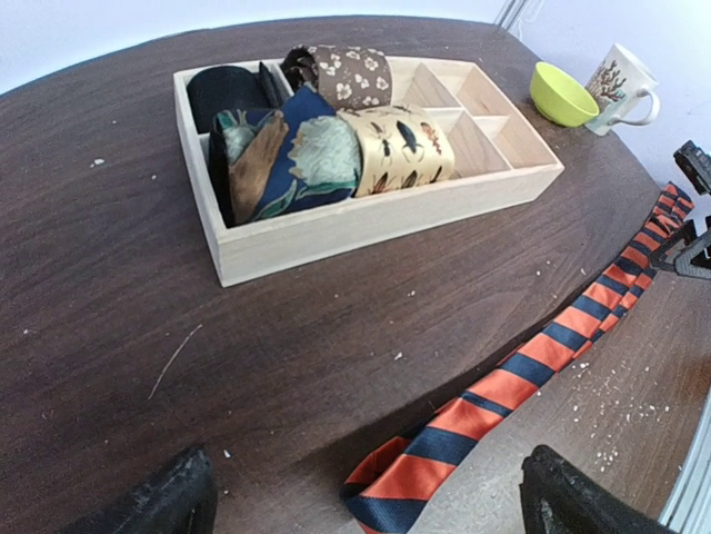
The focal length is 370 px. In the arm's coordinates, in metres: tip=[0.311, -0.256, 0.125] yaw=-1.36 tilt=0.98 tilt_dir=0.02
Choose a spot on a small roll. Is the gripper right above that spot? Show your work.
Small roll: pixel (406, 150)
Where the gripper would land: (312, 472)
Gap right in the image ≈ 0.030 m
Gap up in the image ≈ 0.172 m
Image right, in the arm's axes = (cos(yaw), sin(yaw)) = (cos(-1.36), sin(-1.36)) = (0.209, -0.978)
Image up, in the arm's axes = (-sin(yaw), cos(yaw)) = (0.978, 0.209)
Move = gap right * image right + gap up * image up = 0.030 * (0.209, -0.978) + 0.172 * (0.978, 0.209) = (0.174, 0.007) m
Target = tip + move = (0.311, -0.256) + (0.174, 0.007) = (0.485, -0.249) m
Length of the move = sqrt(0.174^2 + 0.007^2) = 0.174 m
Lined up (within 0.02 m)? 0.174 >= 0.02, so no
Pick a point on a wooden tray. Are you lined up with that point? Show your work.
Wooden tray: pixel (507, 166)
Where the gripper would land: (312, 472)
Gap right in the image ≈ 0.131 m
Gap up in the image ≈ 0.221 m
Image right, in the arm's axes = (cos(yaw), sin(yaw)) = (cos(-1.36), sin(-1.36)) = (0.209, -0.978)
Image up, in the arm's axes = (-sin(yaw), cos(yaw)) = (0.978, 0.209)
Move = gap right * image right + gap up * image up = 0.131 * (0.209, -0.978) + 0.221 * (0.978, 0.209) = (0.244, -0.082) m
Target = tip + move = (0.311, -0.256) + (0.244, -0.082) = (0.555, -0.338) m
Length of the move = sqrt(0.244^2 + (-0.082)^2) = 0.257 m
Lined up (within 0.02 m)? 0.257 >= 0.02, so no
